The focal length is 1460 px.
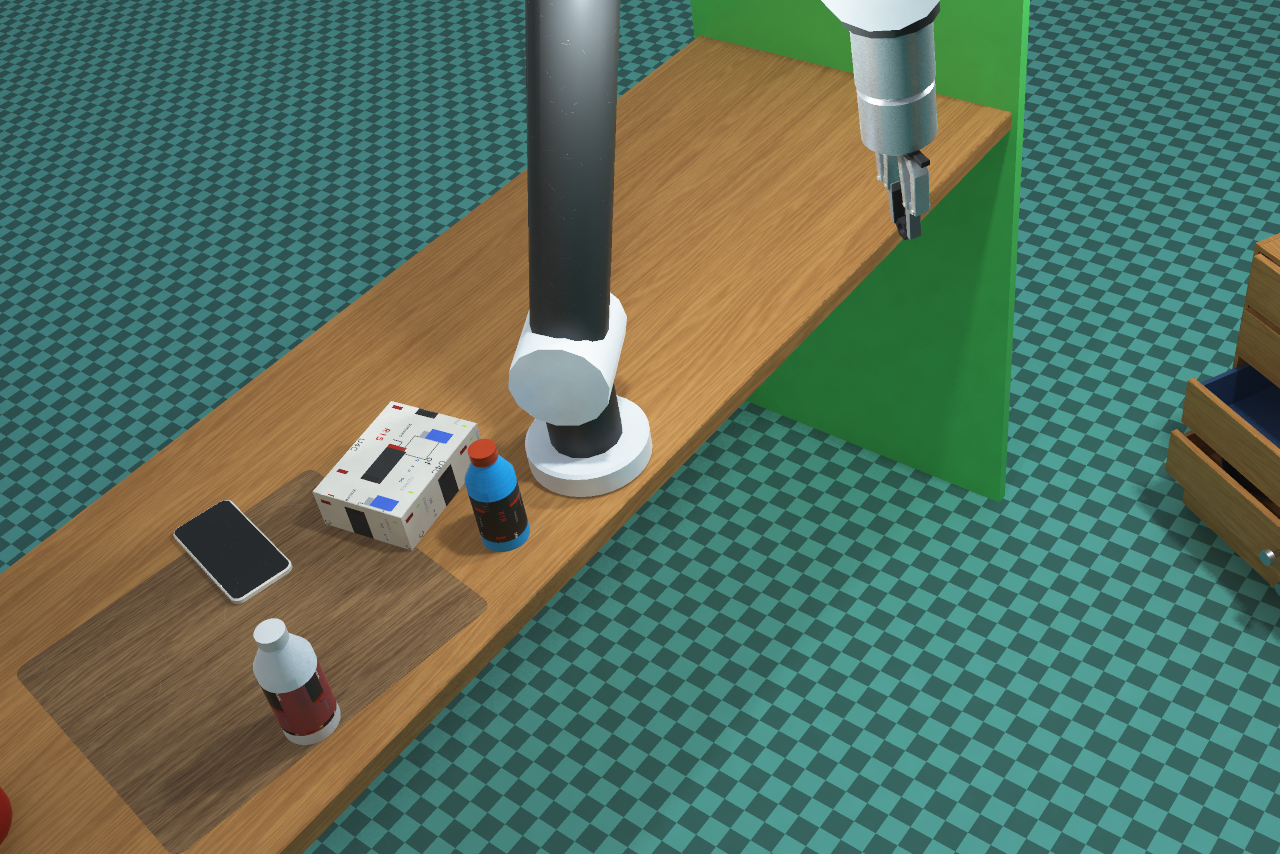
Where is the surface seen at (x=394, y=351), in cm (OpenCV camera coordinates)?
(-31.5, -9.7, 187.3)

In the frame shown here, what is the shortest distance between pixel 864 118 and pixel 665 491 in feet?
4.980

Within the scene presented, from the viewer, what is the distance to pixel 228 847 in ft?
4.448

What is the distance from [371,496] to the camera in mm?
1600

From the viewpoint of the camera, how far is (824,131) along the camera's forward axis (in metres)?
2.120

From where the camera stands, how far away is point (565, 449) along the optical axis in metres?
1.627

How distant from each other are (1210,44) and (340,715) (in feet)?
10.077

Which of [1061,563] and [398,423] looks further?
[1061,563]

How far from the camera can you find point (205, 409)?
312.3 centimetres

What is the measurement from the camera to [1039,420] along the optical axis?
276.3 centimetres

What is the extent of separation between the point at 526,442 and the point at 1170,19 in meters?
2.806

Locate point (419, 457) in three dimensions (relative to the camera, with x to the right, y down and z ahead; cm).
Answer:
(-24.7, 3.4, 163.7)

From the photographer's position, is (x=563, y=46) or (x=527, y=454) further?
(x=527, y=454)

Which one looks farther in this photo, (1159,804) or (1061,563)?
(1061,563)

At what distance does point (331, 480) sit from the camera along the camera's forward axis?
1.628 metres

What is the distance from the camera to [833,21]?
2193 millimetres

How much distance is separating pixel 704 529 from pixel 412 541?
1.133 metres
